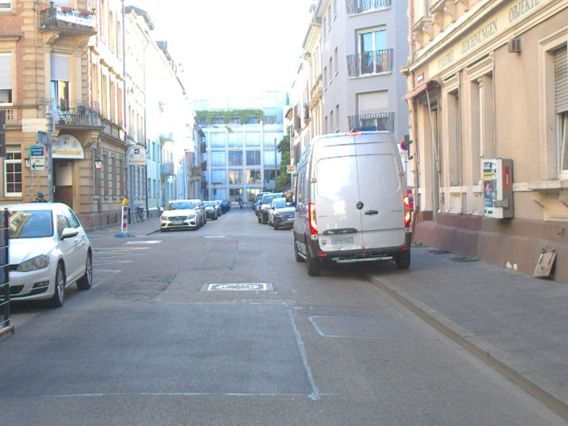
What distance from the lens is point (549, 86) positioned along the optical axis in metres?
14.6

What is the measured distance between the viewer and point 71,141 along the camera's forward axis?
39263 mm

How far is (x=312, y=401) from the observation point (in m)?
6.66

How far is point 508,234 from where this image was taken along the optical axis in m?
16.6

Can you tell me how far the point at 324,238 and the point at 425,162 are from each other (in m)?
8.28

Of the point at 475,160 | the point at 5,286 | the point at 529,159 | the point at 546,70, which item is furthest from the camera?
the point at 475,160

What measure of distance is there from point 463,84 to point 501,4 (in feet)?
11.8

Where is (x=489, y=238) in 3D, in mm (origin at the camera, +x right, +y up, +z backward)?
(3998, -472, -17702)

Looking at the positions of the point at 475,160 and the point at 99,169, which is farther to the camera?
the point at 99,169

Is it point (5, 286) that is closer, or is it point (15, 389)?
point (15, 389)

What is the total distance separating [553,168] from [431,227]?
28.9 ft

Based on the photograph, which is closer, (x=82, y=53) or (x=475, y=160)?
(x=475, y=160)

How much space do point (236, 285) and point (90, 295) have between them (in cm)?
265

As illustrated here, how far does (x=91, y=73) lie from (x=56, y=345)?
33102 mm

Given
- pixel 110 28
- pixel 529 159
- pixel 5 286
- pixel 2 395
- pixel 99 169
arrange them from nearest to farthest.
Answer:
pixel 2 395 → pixel 5 286 → pixel 529 159 → pixel 99 169 → pixel 110 28

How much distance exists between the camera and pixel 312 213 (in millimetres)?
17157

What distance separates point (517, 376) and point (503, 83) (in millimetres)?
10011

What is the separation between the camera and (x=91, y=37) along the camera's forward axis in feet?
129

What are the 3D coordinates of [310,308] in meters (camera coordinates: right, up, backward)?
(0.35, -1.23, -12.17)

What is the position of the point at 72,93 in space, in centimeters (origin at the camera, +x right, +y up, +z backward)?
(-945, 510, -3985)

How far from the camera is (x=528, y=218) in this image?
1558 cm

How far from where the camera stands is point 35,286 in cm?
1221

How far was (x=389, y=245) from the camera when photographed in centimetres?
1706
